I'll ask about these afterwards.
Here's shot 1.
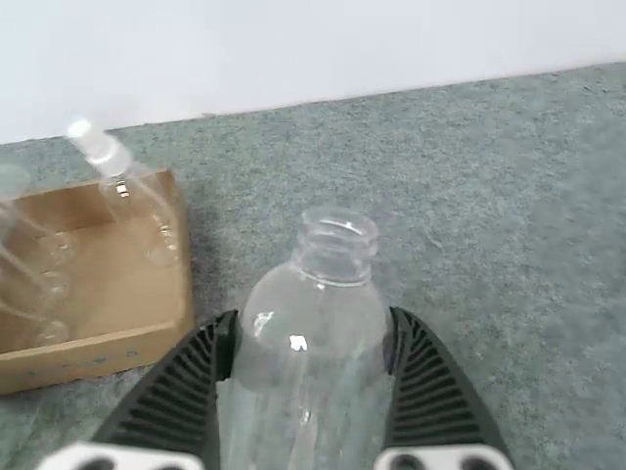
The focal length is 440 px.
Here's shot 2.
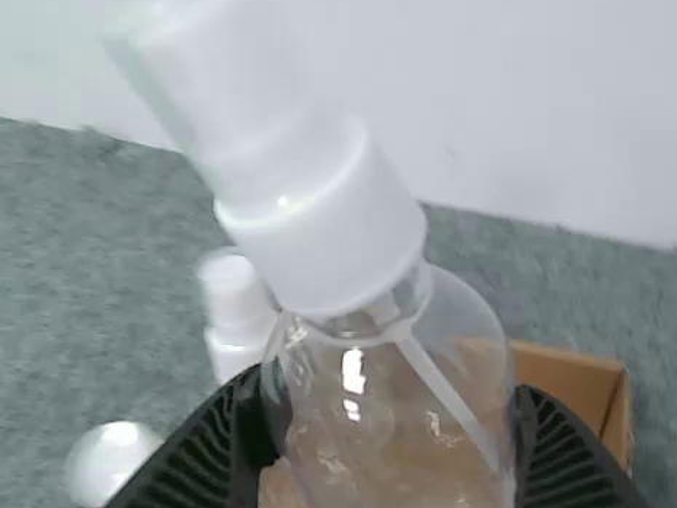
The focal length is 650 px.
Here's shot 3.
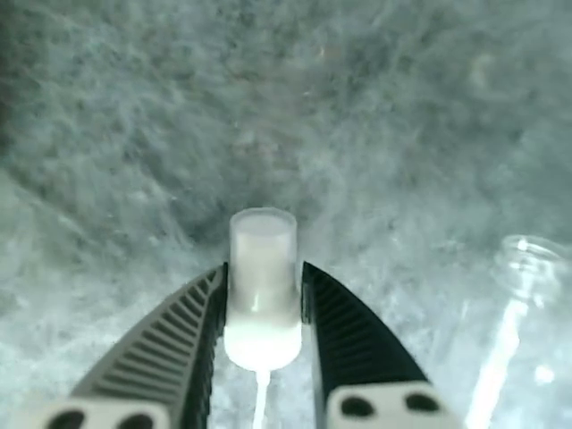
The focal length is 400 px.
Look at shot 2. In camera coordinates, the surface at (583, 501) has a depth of 3.5 in.
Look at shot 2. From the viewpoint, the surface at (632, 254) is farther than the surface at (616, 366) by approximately 4.0 in.
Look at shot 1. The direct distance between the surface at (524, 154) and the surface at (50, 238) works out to 17.9 in.
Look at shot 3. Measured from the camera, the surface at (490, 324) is 6.7 in away.
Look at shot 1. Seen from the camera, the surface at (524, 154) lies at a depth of 17.5 in.
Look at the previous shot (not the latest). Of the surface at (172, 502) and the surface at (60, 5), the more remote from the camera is the surface at (60, 5).
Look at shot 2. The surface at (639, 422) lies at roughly 11.5 in from the camera.
